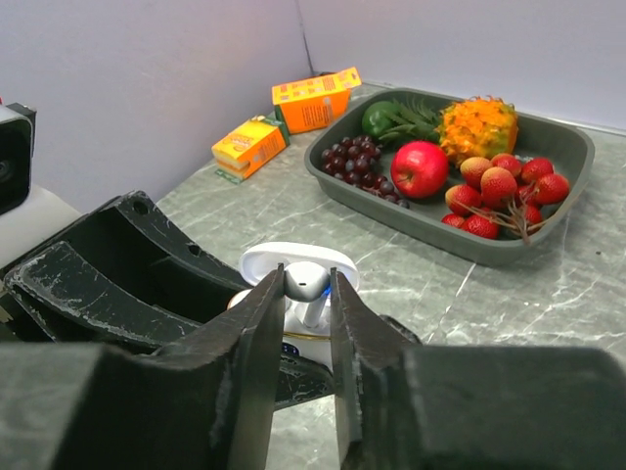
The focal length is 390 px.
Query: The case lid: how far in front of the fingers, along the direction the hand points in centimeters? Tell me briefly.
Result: Around 2.4 centimetres to go.
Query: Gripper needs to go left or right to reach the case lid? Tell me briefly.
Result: Left, I think.
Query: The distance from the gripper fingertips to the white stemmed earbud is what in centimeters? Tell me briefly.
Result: Close to 0.8 centimetres.
